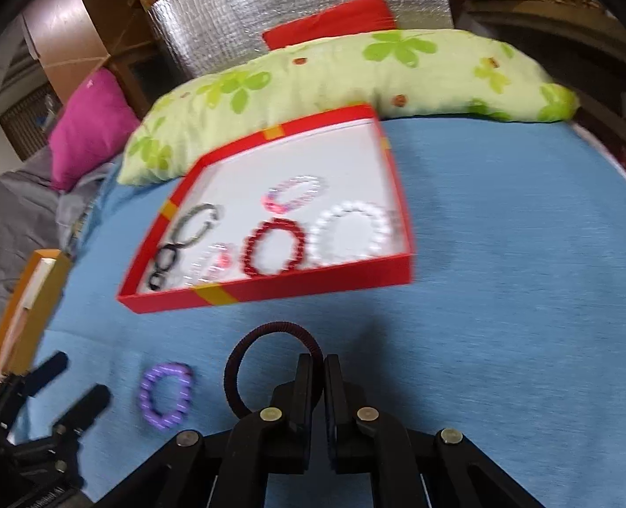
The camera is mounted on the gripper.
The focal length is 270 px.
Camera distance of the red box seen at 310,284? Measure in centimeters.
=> around 17.2 centimetres
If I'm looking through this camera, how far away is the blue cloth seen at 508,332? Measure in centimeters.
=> around 12.3 centimetres
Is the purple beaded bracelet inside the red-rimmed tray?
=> No, the purple beaded bracelet is lying outside the tray.
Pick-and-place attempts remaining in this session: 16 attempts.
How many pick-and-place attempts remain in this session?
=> 16 attempts
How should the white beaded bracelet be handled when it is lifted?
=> It should be gripped gently and lifted without stretching so that its string does not break.
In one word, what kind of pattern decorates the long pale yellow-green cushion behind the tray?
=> Floral
